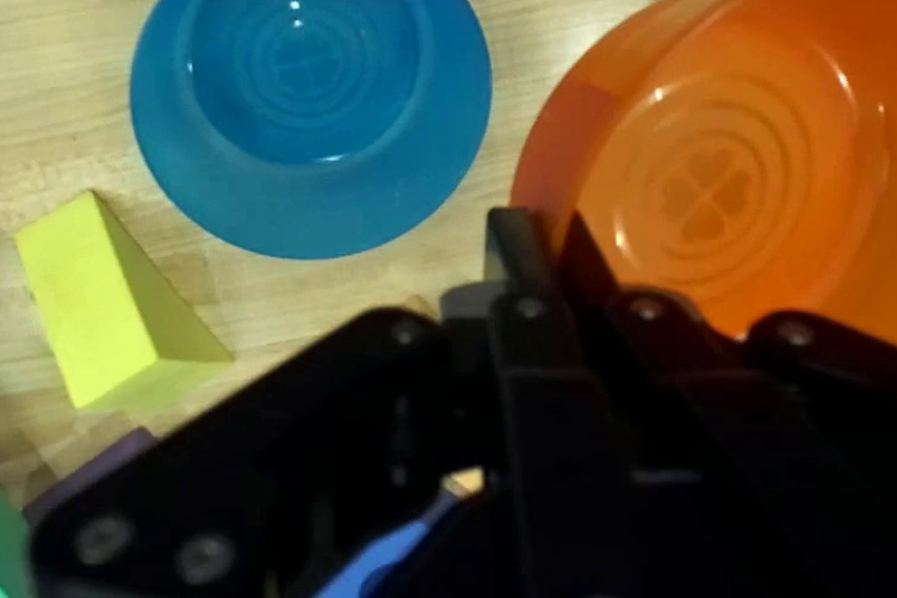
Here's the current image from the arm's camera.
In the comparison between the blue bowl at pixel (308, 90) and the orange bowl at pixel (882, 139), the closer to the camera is the orange bowl.
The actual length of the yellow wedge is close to 93 mm.
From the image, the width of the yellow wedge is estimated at 51 mm.
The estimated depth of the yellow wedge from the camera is 328 mm.
